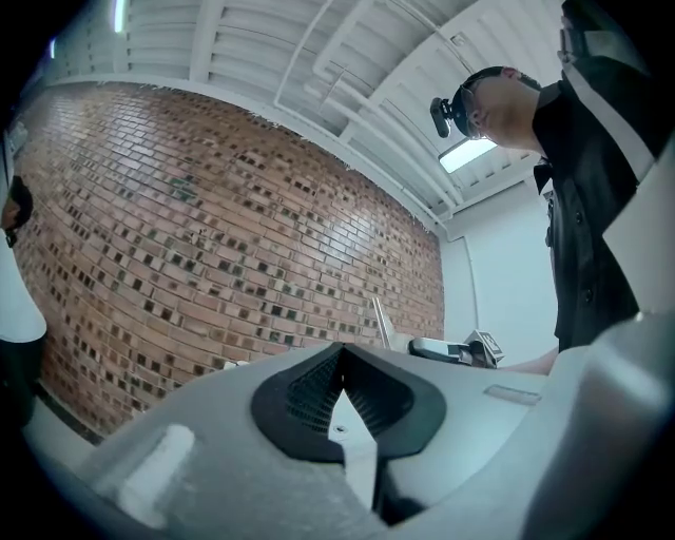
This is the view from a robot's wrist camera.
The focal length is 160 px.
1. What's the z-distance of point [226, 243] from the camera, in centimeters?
roughly 67.3 cm
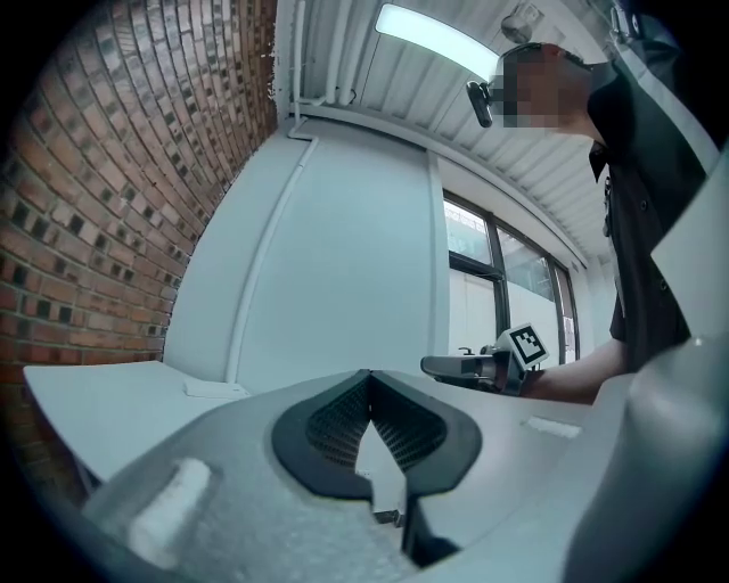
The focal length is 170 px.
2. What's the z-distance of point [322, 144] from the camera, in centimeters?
roughly 105.1 cm
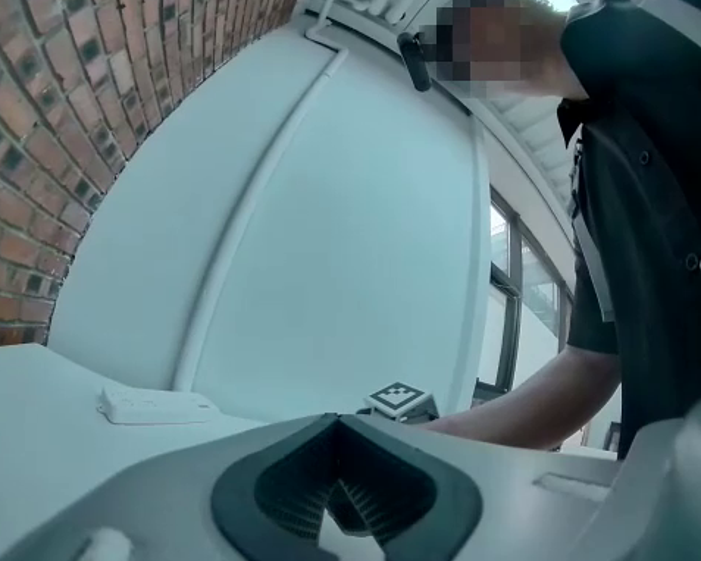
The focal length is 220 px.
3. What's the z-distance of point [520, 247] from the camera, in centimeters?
roughly 179.0 cm
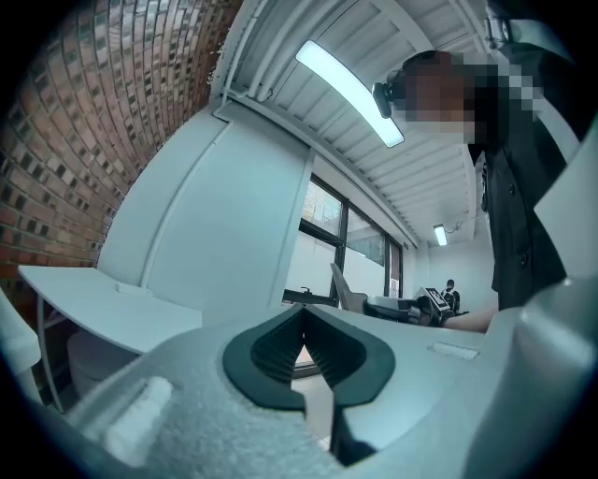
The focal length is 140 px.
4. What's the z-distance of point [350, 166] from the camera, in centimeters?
roughly 193.6 cm
